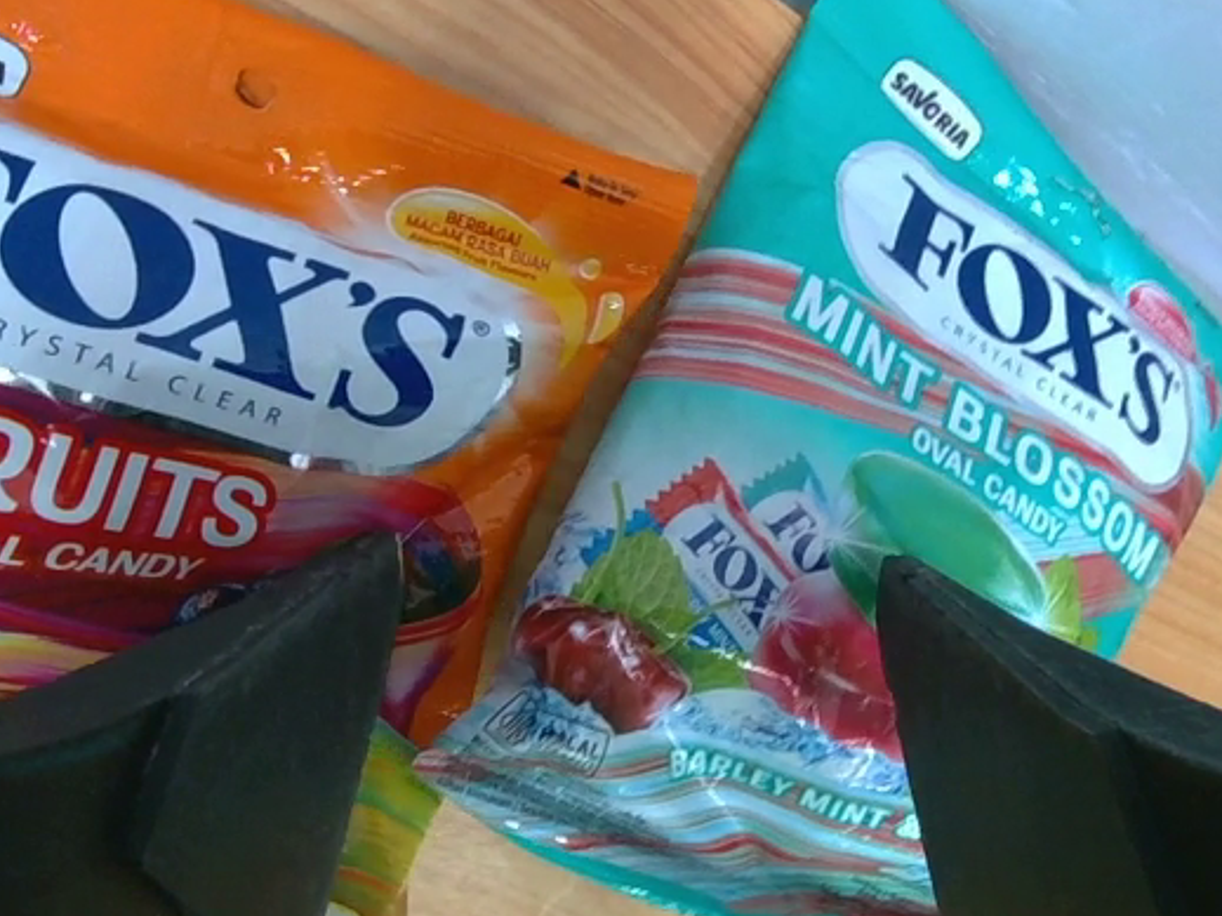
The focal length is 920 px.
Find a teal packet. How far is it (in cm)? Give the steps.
Pixel: (921, 354)
Endpoints: (666, 902), (1060, 154)
Size in pixels = √((1060 - 666)² + (902 - 154)²) = 845 px
Physical size ≈ 16.1 cm
Distance = focal length · physical size / size in pixels = 920 · 16.1 / 845 = 17.5 cm
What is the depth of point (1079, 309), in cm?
18.2
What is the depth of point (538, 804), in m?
0.145
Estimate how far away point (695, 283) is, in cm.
15.6
